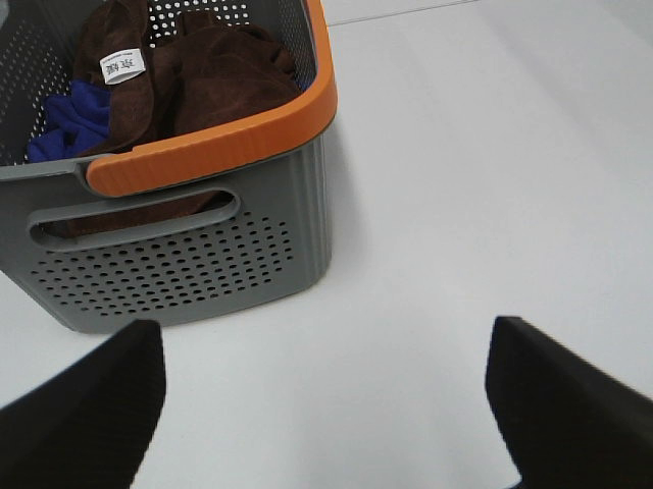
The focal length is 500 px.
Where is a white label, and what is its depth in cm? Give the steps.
Location: (120, 66)
Opposite edges: (102, 72), (143, 59)
Apparent span = √((143 − 102)² + (72 − 59)²) = 43 px
True span ≈ 3.4 cm
Depth = focal length × true span / apparent span = 500 × 3.4 / 43 = 39.5 cm
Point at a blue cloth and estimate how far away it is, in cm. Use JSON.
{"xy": [66, 122], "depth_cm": 45.6}
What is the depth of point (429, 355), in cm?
38.2
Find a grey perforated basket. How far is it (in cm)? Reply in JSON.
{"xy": [185, 269], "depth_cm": 34.7}
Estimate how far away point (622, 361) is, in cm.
36.9
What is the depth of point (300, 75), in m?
0.492
